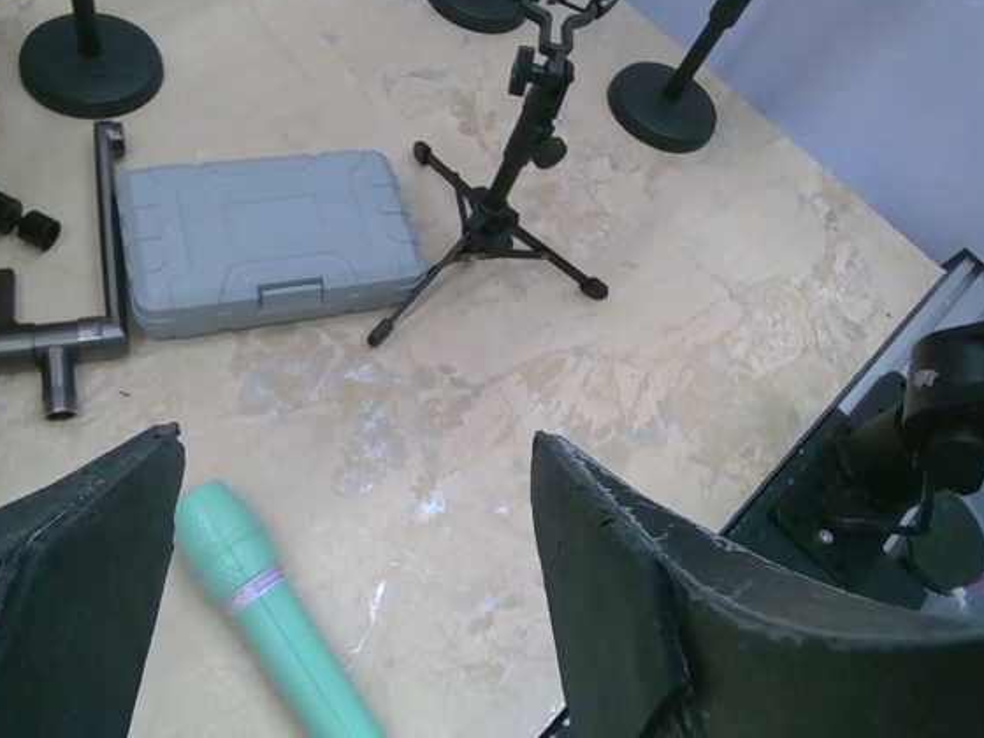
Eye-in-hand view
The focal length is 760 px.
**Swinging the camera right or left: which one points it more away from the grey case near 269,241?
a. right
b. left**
a. right

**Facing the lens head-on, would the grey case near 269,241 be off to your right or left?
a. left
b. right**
b. right

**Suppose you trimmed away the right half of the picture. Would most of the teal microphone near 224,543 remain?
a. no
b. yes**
b. yes

